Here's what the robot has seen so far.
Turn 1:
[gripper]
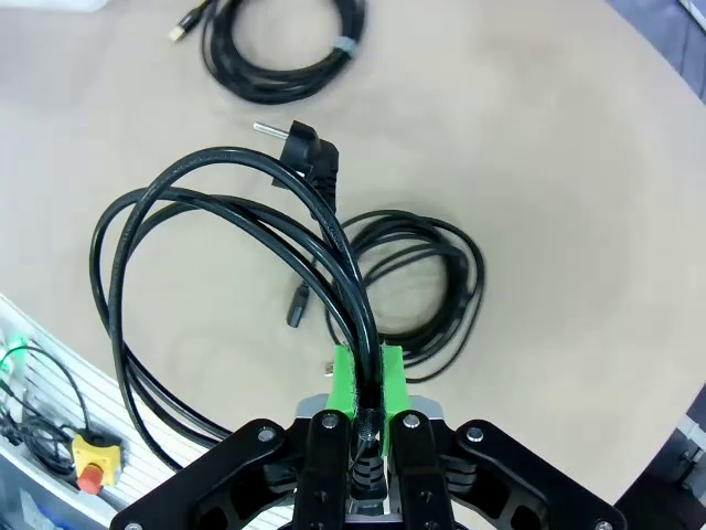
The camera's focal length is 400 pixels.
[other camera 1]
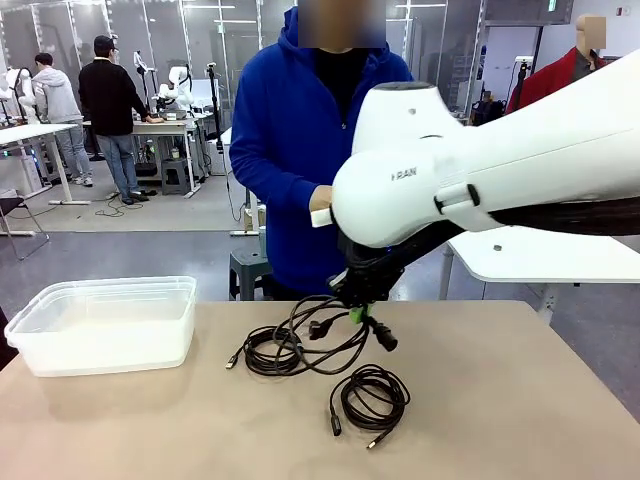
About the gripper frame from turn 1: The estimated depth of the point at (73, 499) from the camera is 51.6 centimetres.
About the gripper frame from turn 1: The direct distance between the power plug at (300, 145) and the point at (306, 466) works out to 11.1 centimetres.
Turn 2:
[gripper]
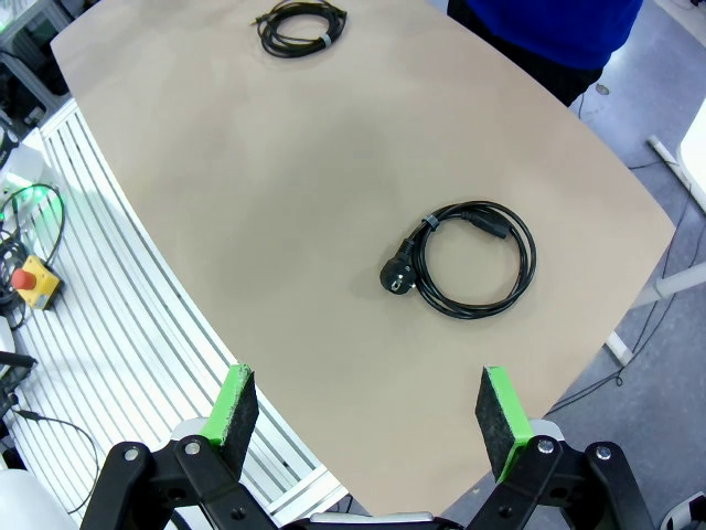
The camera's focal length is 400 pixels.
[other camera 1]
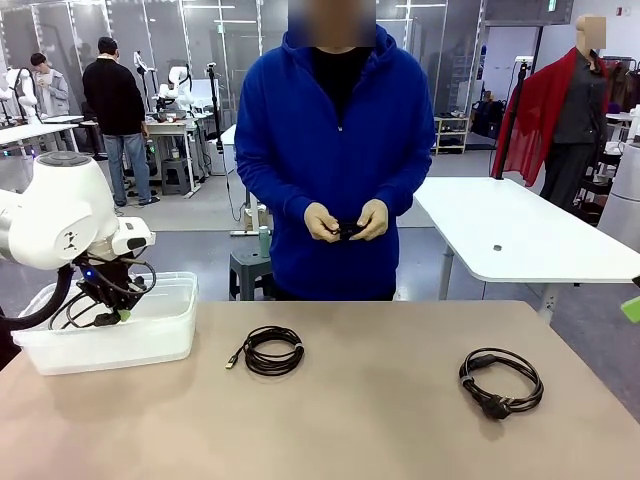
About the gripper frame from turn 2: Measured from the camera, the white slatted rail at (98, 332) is 61.3 centimetres away.
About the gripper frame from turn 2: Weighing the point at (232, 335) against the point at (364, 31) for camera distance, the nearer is the point at (232, 335).
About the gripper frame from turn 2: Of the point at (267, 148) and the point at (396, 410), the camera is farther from the point at (267, 148).
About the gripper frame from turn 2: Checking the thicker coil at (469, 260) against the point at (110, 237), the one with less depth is the thicker coil at (469, 260).
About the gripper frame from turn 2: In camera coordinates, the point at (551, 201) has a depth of 49.0 centimetres.
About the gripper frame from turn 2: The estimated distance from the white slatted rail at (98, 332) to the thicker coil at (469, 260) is 62.8 centimetres.
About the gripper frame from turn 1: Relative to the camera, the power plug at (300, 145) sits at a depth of 14.5 centimetres.
